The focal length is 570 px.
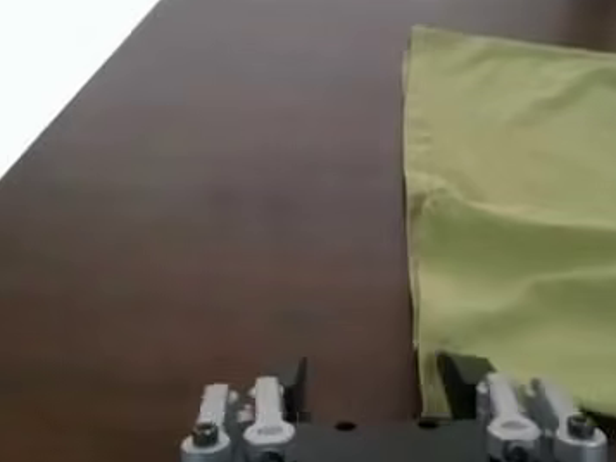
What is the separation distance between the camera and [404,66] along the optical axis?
1.540 ft

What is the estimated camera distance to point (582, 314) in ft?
0.876

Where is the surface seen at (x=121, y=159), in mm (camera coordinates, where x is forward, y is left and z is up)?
(390, 123, 48)

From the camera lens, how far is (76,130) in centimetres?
42.0

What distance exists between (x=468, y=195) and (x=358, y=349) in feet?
0.417

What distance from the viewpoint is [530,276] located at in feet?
0.934

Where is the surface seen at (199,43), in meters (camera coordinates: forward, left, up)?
(0.518, 0.096, 0.167)

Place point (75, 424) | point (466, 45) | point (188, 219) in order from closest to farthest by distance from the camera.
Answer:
point (75, 424) → point (188, 219) → point (466, 45)

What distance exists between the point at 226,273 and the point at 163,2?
15.70 inches

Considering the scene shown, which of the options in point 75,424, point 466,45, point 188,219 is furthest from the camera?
point 466,45

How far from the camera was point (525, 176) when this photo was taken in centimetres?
35.2

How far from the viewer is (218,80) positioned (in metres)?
0.467

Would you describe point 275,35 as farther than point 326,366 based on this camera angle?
Yes

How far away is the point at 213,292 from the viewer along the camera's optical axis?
29.9cm

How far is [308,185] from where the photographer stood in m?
0.360

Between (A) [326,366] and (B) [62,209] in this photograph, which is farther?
(B) [62,209]

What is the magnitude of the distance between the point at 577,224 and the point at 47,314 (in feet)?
0.920

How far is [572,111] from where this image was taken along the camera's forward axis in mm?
407

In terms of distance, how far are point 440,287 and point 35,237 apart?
0.232m

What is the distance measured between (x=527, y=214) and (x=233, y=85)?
0.844ft

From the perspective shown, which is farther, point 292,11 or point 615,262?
point 292,11

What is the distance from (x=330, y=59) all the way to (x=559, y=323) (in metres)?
0.309

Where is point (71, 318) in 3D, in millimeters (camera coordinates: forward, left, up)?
(292, 117, -43)
